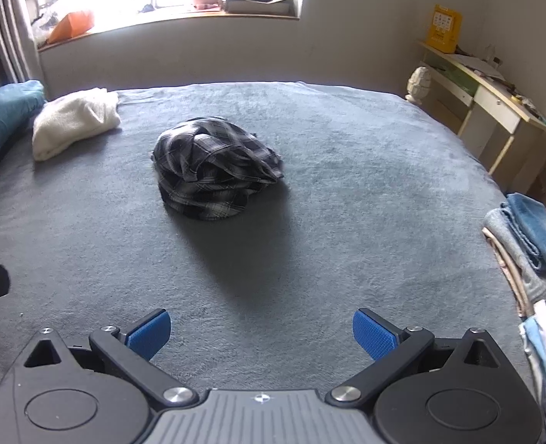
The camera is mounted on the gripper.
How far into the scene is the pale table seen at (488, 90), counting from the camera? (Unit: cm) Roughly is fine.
91 centimetres or so.
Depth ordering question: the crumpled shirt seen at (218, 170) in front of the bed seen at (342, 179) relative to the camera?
Yes
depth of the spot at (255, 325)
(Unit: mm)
Around 320 millimetres.
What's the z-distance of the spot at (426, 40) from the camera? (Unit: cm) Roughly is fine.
It's 120 centimetres away.
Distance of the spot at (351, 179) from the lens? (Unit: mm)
517 millimetres, roughly.
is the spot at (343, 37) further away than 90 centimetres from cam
Yes
